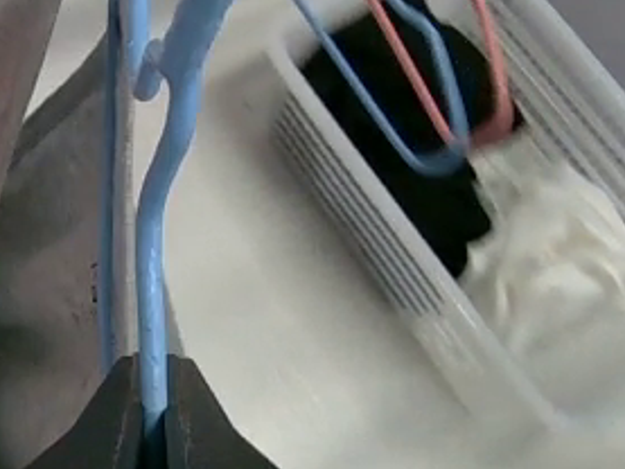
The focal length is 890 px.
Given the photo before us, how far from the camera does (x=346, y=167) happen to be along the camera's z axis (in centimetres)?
61.6

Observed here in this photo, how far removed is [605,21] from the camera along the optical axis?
2.864 ft

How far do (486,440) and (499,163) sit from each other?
0.229 m

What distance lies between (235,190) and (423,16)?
0.188 m

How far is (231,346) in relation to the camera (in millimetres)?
610

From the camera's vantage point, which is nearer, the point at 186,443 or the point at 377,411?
the point at 186,443

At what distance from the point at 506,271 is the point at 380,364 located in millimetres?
110

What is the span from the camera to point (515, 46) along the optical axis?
0.769m

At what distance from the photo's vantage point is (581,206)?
700mm

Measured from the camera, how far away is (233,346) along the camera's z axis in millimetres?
611

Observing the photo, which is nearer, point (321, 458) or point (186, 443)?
point (186, 443)

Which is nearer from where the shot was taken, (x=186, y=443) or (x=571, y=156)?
(x=186, y=443)

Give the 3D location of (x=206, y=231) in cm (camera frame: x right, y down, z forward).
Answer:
(-7.8, -0.2, 64.5)

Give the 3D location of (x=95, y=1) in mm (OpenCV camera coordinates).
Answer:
(-173, -187, 697)

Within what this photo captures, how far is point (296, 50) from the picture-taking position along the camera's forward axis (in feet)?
2.113

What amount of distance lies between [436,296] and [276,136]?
180 millimetres

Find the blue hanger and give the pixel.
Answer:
(156, 224)

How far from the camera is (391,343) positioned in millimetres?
669
